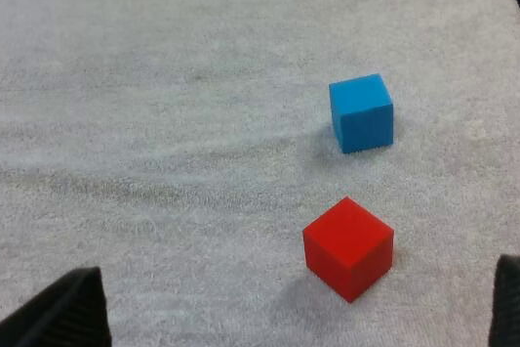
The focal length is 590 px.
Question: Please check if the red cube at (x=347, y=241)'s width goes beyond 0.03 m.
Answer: Yes.

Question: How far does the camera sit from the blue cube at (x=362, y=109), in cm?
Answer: The blue cube at (x=362, y=109) sits about 43.2 cm away.

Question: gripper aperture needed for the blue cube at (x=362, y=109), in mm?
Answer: Probably around 47 mm.

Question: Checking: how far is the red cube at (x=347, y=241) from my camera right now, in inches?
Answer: Maybe 14.0 in.

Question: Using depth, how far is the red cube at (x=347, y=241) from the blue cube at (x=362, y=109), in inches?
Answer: That's roughly 4.6 in.

